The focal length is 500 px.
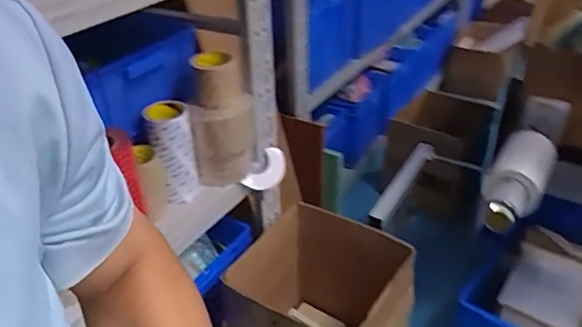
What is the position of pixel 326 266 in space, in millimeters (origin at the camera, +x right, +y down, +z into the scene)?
(101, 297, 1438)

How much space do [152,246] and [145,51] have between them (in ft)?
2.831

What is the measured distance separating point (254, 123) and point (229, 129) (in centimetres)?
8.9

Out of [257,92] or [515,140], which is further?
[515,140]

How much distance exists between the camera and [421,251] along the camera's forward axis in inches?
73.44

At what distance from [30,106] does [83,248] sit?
102 mm

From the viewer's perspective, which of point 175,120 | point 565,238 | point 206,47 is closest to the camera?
point 175,120

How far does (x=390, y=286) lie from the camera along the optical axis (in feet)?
3.994

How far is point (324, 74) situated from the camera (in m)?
1.651

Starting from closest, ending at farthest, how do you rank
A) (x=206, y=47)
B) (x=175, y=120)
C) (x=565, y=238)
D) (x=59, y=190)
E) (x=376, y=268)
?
(x=59, y=190) → (x=175, y=120) → (x=206, y=47) → (x=376, y=268) → (x=565, y=238)

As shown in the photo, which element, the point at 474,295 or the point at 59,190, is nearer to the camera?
the point at 59,190

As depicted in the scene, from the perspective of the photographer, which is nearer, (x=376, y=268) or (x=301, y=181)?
(x=376, y=268)

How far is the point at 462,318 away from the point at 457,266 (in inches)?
12.55

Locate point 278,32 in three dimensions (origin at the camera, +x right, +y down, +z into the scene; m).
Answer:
(-0.035, -0.372, 1.420)

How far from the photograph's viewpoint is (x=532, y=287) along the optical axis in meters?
1.610

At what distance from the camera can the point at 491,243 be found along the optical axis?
1.695 metres

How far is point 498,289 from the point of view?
5.420 ft

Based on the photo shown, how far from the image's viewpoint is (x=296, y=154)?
1684 millimetres

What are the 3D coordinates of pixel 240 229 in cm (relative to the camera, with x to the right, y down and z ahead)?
(-14.9, 19.7, 148.4)

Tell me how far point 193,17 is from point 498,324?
3.768ft

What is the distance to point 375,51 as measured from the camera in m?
2.099

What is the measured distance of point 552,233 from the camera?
1.712 meters

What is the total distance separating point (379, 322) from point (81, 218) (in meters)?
1.085
